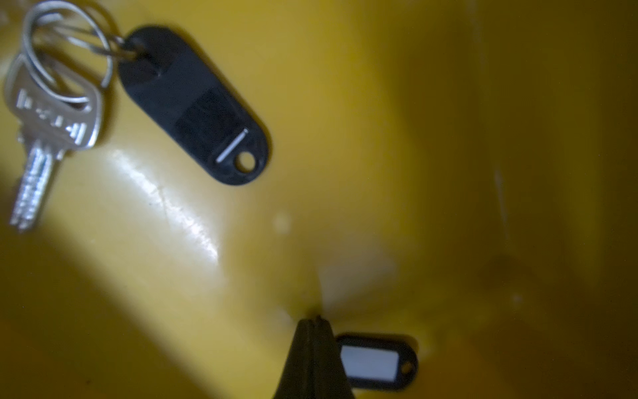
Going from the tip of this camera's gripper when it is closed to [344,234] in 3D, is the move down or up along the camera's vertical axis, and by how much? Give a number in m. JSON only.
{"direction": "up", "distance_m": 0.038}

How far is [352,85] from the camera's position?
0.240ft

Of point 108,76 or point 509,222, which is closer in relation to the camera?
point 108,76

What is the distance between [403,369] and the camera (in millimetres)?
108

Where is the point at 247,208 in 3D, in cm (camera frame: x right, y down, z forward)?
(-2.3, 0.3, 8.0)

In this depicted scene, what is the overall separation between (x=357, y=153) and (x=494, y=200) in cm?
6.4

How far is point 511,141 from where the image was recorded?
0.271ft

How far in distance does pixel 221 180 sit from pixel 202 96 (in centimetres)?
2.4

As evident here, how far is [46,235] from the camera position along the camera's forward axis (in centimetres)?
7.4

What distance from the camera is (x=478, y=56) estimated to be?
7.7 cm

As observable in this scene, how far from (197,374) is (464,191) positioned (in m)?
0.136

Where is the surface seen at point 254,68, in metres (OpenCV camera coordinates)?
(-0.017, -0.037, 0.068)

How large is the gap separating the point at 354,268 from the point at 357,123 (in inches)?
2.12

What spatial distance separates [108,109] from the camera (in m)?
0.066

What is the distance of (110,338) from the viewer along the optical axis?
88 millimetres

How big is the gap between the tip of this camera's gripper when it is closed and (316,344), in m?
0.019

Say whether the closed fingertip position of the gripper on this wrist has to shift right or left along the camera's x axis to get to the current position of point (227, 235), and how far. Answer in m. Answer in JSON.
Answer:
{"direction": "left", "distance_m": 0.031}

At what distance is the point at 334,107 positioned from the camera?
0.074m

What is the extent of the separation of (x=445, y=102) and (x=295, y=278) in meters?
0.083

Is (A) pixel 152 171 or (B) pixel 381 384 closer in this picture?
(A) pixel 152 171

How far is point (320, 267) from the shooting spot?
0.091 meters

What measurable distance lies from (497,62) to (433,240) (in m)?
0.064

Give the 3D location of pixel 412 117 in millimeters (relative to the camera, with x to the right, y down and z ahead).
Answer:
(36, -27, 79)

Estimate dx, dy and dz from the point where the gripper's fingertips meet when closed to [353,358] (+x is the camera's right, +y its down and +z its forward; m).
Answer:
(0.019, 0.017, 0.007)

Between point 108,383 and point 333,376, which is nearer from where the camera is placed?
point 333,376
